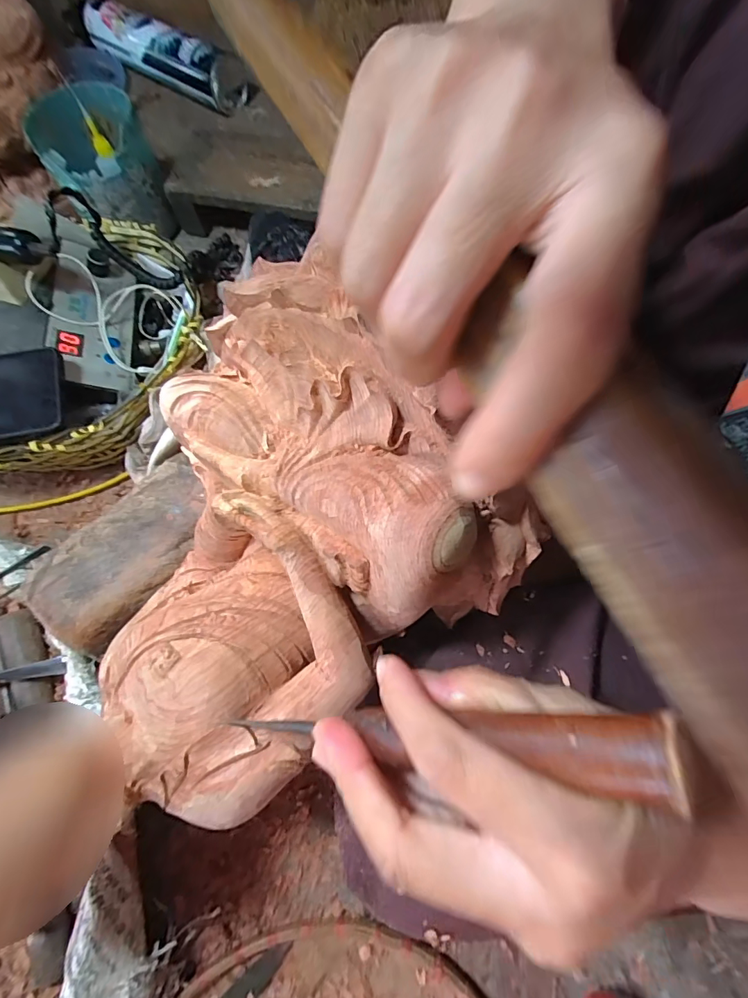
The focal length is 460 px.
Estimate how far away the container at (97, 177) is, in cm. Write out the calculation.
Endpoints: (95, 81), (163, 237)
Actual size ≈ 18.2 cm
Apparent size = √((163 - 95)² + (237 - 81)²) = 170 px
Depth = focal length × actual size / apparent size = 460 × 18.2 / 170 = 49.2 cm
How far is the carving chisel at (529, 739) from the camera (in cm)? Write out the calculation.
Endpoints: (236, 725), (687, 736)
Actual size ≈ 16.2 cm
Apparent size = √((687 - 236)² + (736 - 725)²) = 451 px
Depth = focal length × actual size / apparent size = 460 × 16.2 / 451 = 16.5 cm
